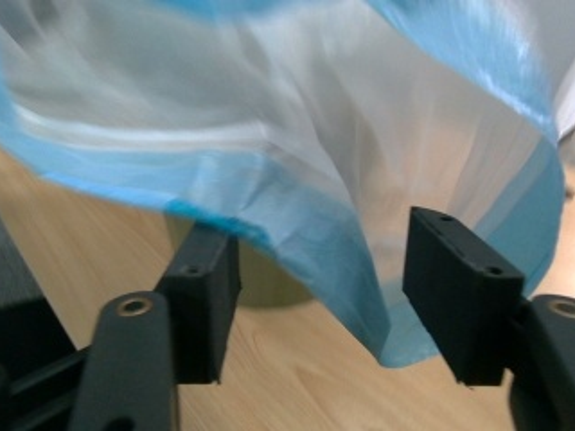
Question: distance from camera to the spot at pixel x=493, y=290? (Unit: cm) A rough figure will do.
Answer: 7 centimeters.

Question: In terms of distance to the camera, which is greater: the spot at pixel x=545, y=54 or the spot at pixel x=442, y=268?
Answer: The spot at pixel x=545, y=54.

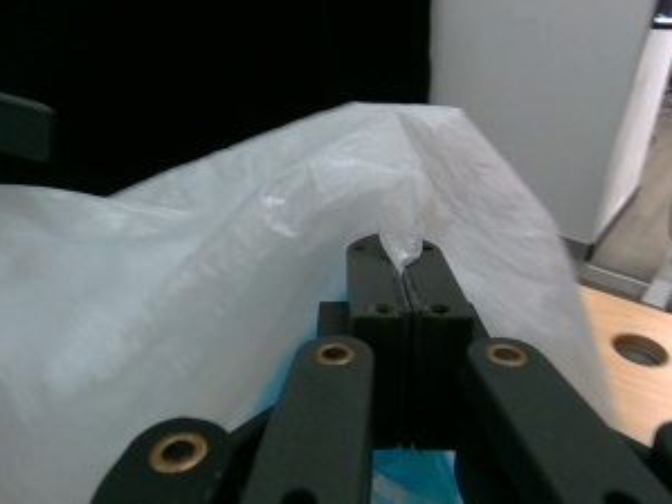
Question: distance from camera to the spot at pixel x=320, y=367? (Unit: cm) A rough figure will do.
Answer: 7 centimeters.

Question: In terms of distance to the camera, which is greater: the spot at pixel x=340, y=433 or the spot at pixel x=234, y=266?
Answer: The spot at pixel x=234, y=266.

